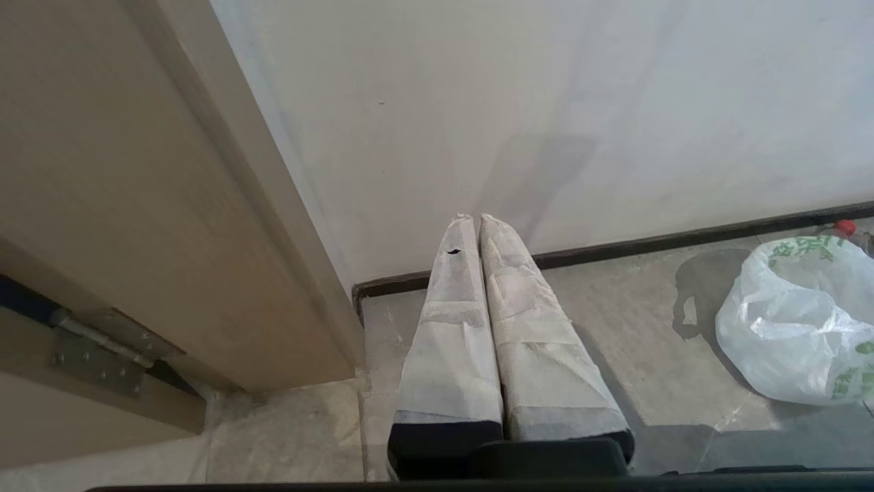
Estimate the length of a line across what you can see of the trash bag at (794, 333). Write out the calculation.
Actual span ≈ 25.6 cm
Endpoints: (794, 238), (794, 402)
Apparent span = 402 - 238 = 164 px
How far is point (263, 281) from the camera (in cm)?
44.8
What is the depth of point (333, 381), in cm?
74.8
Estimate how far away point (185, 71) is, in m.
0.26
